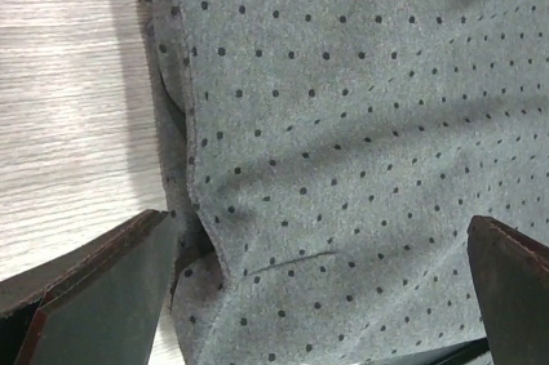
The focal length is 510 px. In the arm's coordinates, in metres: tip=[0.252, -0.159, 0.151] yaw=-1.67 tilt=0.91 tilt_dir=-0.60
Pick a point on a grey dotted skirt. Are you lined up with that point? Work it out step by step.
Grey dotted skirt: at (381, 93)
Going straight down, the gripper lands at: (202, 177)
Offset right in the image ≈ 0.122 m
Offset up in the image ≈ 0.041 m
Image right, in the arm's axes = (cos(yaw), sin(yaw)) = (cos(-1.67), sin(-1.67)) = (-0.099, -0.995)
Image up, in the arm's axes = (-sin(yaw), cos(yaw)) = (0.995, -0.099)
Move = offset right × image right + offset up × image up = 0.122 × (-0.099, -0.995) + 0.041 × (0.995, -0.099) = (0.029, -0.125) m
New position = tip + move = (0.252, -0.159) + (0.029, -0.125) = (0.281, -0.284) m
Distance to move = √(0.029² + (-0.125)²) = 0.128 m
Lined up (within 0.02 m)? 0.128 ≥ 0.02, so no
